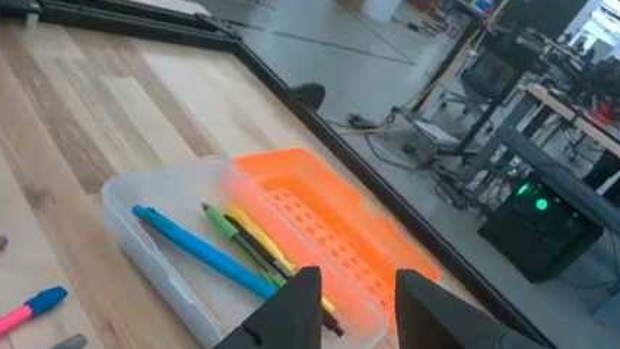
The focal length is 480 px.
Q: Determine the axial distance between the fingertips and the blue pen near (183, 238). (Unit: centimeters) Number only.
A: 24.1
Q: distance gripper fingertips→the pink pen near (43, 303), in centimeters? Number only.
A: 24.7
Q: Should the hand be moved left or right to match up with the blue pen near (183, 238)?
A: left
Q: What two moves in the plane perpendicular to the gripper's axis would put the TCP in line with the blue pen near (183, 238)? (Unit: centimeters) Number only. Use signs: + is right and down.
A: (-11.4, 9.9)
